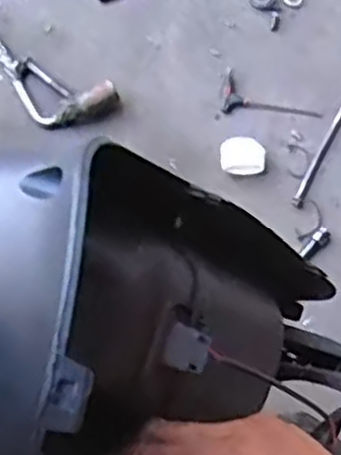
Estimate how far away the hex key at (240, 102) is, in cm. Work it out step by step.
Edge pixels: (220, 111), (322, 115)
Real span ~ 16.7 cm
Span in pixels = sqrt((322 - 220)**2 + (115 - 111)**2) = 102 px
Focal length ~ 770 px
Distance from the camera = focal length * real span / span in pixels = 770 * 16.7 / 102 = 126.1 cm
